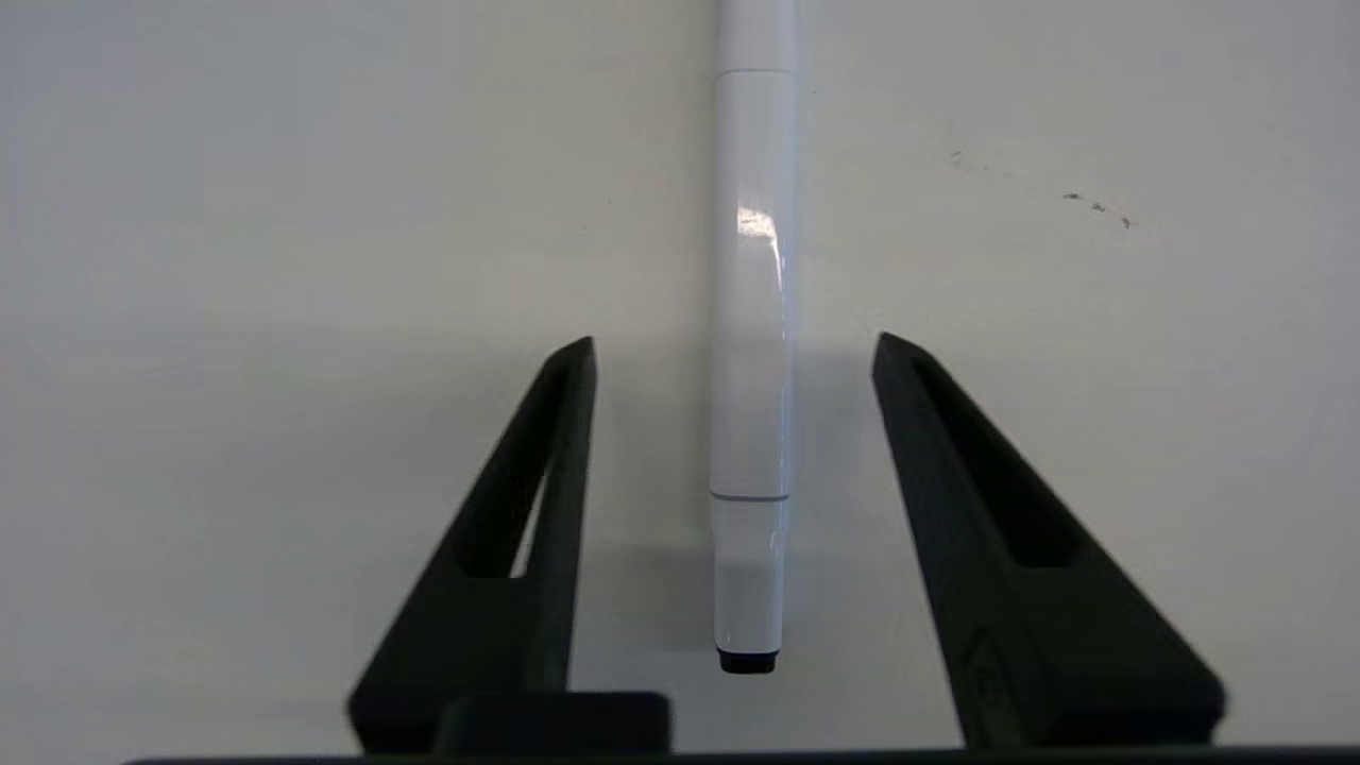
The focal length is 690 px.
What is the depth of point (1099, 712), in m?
0.07
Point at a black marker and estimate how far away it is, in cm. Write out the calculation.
Location: (751, 351)
Opposite edges: (714, 335), (795, 336)
Apparent size = √((795 - 714)² + (336 - 335)²) = 81 px
Actual size ≈ 1.7 cm
Depth = focal length · actual size / apparent size = 690 · 1.7 / 81 = 14.5 cm
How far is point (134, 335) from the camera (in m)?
0.15
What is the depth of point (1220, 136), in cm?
14.2
